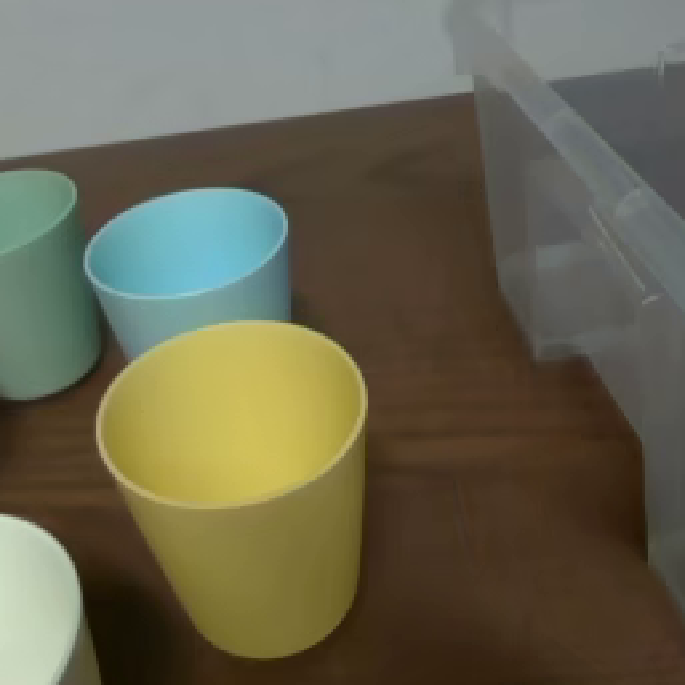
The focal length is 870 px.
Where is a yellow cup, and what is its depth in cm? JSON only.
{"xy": [233, 414], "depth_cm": 28.5}
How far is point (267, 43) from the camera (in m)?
0.57
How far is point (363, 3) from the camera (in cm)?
55.9
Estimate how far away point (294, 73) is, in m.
0.58
